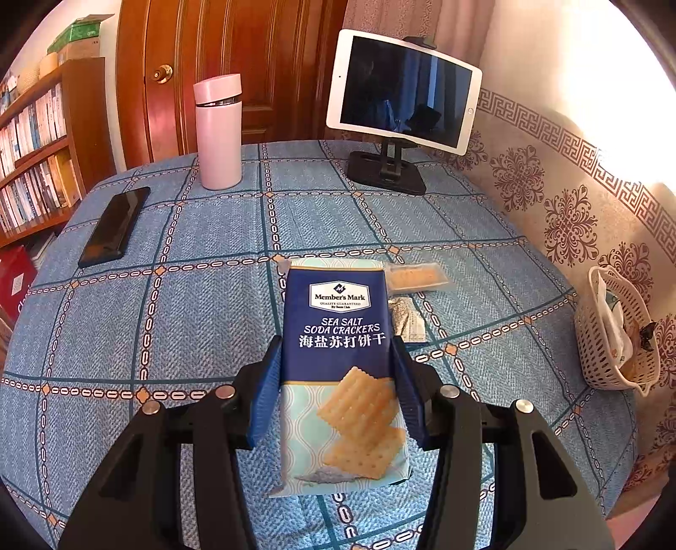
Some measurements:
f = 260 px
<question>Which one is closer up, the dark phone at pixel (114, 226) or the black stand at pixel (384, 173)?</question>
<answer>the dark phone</answer>
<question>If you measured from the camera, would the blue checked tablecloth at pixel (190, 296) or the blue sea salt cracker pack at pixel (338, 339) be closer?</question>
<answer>the blue sea salt cracker pack</answer>
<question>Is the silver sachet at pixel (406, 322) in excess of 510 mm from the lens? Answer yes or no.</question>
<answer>no</answer>
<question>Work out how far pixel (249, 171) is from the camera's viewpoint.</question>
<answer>around 379 mm</answer>
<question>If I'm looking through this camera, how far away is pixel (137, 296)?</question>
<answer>around 194 mm</answer>
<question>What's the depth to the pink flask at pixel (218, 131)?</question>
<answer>around 274 mm</answer>
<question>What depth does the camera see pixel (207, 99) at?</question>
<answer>around 235 mm</answer>
